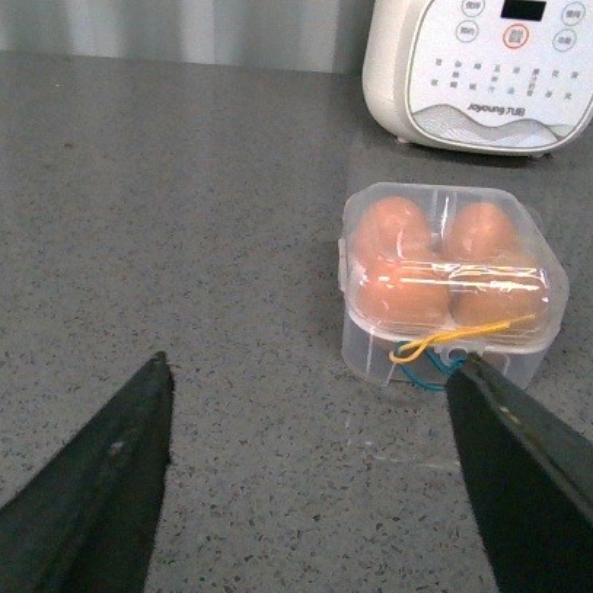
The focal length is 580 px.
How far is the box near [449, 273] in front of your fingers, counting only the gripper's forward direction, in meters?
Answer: about 0.156 m
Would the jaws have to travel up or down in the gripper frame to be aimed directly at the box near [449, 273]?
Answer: down
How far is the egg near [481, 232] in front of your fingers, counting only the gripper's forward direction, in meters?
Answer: about 0.193 m
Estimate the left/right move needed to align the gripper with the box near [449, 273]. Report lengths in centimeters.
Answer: right 8.3 cm
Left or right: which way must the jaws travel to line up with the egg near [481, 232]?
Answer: right
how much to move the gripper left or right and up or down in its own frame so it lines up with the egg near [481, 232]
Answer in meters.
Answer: right 0.110 m and down 0.075 m
